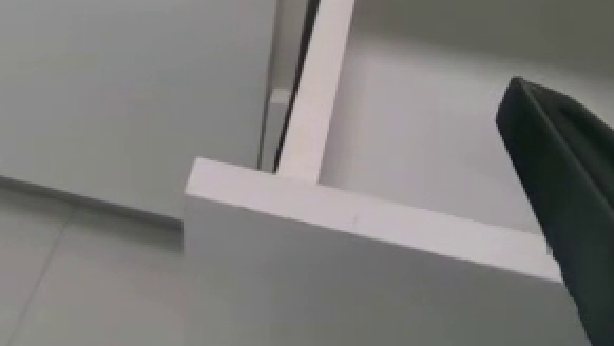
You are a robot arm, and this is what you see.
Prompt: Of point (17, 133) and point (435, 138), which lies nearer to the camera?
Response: Point (435, 138)

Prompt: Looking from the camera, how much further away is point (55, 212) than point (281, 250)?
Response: 0.505 m

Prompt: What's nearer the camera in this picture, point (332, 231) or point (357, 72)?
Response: Point (332, 231)

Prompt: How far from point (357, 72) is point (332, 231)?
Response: 0.297 m

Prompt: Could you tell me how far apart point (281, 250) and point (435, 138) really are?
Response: 0.264 m

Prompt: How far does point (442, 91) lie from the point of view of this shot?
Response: 0.516 m

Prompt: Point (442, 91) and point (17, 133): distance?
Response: 0.371 m

